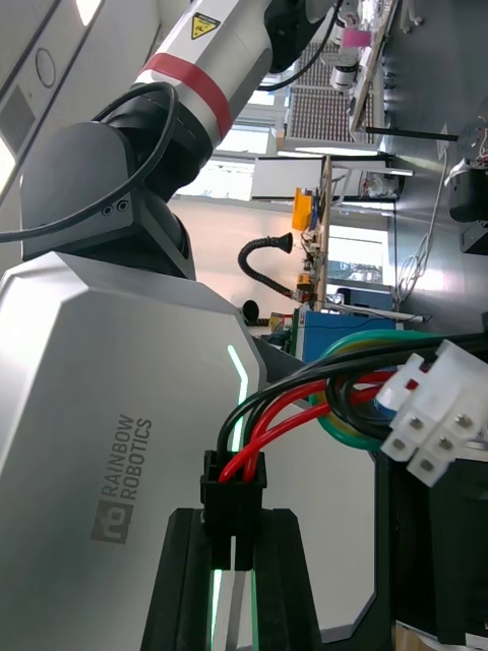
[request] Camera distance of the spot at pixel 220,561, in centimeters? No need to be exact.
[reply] about 9 cm
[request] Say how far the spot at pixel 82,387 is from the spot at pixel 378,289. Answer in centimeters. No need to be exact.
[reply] about 331 cm
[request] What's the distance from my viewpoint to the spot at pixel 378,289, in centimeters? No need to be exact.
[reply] about 325 cm
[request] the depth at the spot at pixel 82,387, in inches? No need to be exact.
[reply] about 8 in
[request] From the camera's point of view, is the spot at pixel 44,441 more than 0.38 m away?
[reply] no
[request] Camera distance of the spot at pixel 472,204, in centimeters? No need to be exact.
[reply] about 157 cm
